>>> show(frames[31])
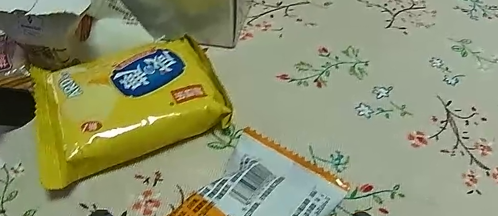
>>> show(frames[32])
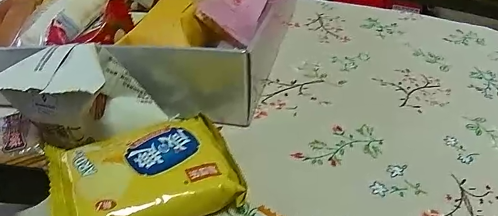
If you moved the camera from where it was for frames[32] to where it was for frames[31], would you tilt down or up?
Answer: Down
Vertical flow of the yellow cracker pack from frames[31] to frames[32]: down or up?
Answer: Down
